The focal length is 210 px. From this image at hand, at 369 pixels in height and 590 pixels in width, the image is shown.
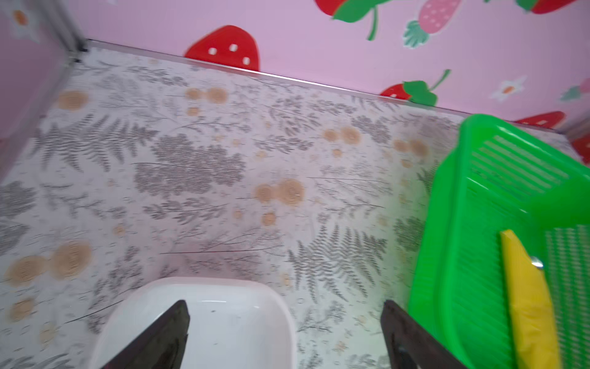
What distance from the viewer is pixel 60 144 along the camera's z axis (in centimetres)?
29.2

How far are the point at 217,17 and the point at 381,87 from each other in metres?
0.365

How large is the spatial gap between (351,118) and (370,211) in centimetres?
18.8

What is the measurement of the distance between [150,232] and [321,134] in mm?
307

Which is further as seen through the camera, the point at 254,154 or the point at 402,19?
the point at 402,19

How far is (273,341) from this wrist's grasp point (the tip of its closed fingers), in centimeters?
17.9

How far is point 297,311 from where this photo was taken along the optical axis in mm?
256

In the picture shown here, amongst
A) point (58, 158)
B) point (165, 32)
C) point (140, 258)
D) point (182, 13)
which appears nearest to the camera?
point (140, 258)

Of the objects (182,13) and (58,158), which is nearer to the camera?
(58,158)

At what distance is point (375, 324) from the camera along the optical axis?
0.266m

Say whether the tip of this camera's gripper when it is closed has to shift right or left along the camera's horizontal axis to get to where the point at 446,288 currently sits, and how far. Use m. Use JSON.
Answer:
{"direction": "right", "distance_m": 0.158}

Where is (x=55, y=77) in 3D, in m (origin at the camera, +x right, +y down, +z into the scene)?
(-0.396, -0.189, 0.354)

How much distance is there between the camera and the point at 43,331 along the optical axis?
20.8 centimetres

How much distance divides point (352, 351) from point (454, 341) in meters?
0.111

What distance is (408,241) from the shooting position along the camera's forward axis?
32.3cm

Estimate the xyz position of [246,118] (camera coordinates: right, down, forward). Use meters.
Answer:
(-0.072, -0.127, 0.371)

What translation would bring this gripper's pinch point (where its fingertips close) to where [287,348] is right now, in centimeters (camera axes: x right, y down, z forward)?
(0.2, 7.9, 9.1)

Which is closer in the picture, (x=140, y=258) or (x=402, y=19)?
(x=140, y=258)

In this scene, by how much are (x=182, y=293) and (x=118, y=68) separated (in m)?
0.400

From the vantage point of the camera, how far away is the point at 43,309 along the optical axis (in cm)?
21.5

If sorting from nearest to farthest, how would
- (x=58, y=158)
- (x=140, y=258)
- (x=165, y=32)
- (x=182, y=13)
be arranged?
(x=140, y=258) < (x=58, y=158) < (x=182, y=13) < (x=165, y=32)

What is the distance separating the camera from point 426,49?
410 millimetres

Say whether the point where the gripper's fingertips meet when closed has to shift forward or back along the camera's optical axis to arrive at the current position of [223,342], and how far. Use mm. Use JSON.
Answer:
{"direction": "forward", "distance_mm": 134}

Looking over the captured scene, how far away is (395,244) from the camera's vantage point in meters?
0.317

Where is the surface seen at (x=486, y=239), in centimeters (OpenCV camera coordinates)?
(34.0, 7.1, 34.9)

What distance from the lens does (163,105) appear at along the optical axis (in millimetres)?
352

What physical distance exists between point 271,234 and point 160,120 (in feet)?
0.829
